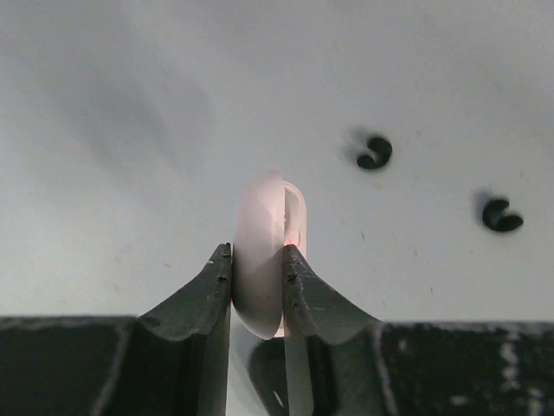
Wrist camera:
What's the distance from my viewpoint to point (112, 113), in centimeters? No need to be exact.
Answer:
Looks like 27cm.
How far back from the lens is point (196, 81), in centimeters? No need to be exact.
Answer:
Its depth is about 27cm.
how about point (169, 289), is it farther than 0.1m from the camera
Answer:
yes
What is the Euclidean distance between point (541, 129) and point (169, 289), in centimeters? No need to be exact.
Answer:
I get 30cm.
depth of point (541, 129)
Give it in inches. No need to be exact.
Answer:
Looks like 11in.
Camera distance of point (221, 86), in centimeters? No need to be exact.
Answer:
Maybe 27cm.
